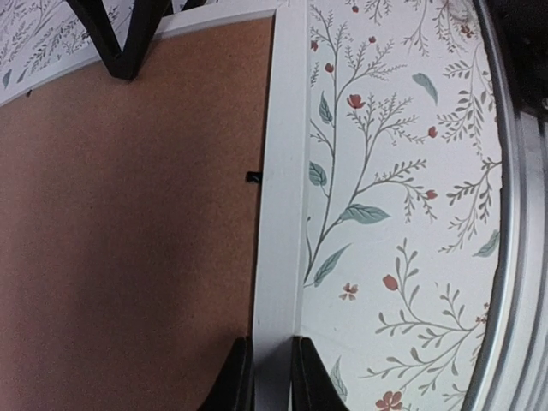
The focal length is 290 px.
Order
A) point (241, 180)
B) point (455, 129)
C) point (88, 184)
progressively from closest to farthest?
point (241, 180) → point (88, 184) → point (455, 129)

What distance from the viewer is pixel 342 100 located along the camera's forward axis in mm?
182

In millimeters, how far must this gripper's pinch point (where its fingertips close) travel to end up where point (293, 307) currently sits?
17

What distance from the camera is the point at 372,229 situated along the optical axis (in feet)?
0.54

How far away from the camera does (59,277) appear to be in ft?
0.46

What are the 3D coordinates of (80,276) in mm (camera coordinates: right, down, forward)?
(-107, 42, 136)

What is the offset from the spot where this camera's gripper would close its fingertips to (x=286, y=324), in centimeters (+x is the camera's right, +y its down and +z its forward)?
(0.5, -0.6, 0.7)

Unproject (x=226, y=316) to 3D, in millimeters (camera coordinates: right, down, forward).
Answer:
(-18, 47, 113)

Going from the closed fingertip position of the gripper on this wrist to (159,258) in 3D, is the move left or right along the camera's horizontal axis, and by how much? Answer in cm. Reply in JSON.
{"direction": "left", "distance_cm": 5.1}

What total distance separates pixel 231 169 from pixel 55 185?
0.12 m

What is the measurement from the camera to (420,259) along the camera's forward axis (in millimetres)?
159

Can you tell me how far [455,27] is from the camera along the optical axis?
0.19 metres

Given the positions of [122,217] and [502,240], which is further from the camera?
[502,240]

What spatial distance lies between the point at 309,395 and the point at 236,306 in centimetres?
5.6

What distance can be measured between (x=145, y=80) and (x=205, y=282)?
0.12m

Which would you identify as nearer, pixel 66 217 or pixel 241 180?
pixel 241 180

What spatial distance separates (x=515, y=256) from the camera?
150 millimetres

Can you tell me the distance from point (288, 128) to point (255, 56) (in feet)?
0.15

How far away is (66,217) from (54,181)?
0.03 metres

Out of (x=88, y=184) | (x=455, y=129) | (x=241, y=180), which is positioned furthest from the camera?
(x=455, y=129)

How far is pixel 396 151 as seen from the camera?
0.566 feet

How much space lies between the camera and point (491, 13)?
0.622 feet

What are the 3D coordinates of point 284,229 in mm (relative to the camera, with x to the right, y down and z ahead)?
(5, 10, 109)

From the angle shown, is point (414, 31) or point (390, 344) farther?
point (414, 31)

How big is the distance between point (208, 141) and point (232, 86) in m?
0.03

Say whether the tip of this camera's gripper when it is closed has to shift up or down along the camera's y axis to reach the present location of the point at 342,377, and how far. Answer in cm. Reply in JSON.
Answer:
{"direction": "down", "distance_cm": 5.3}

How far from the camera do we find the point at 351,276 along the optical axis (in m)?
0.16
